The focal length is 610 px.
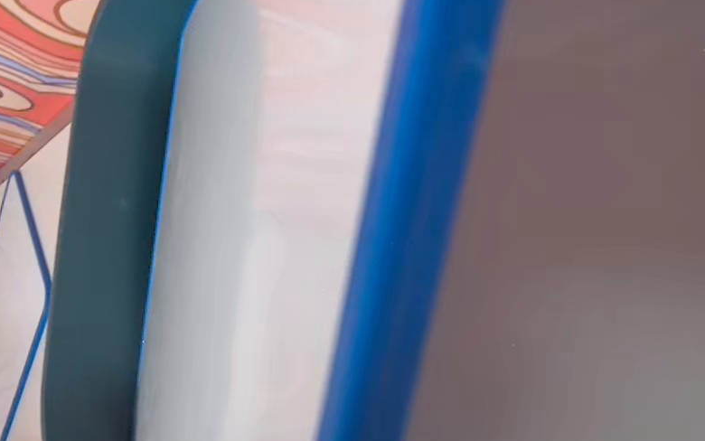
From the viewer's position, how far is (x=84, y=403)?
0.312 m

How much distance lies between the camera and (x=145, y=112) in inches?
12.97

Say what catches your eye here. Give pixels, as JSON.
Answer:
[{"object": "blue-edged whiteboard", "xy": [252, 307]}]

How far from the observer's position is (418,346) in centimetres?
5.8

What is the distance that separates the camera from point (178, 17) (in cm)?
31.3

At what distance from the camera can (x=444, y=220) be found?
0.192ft
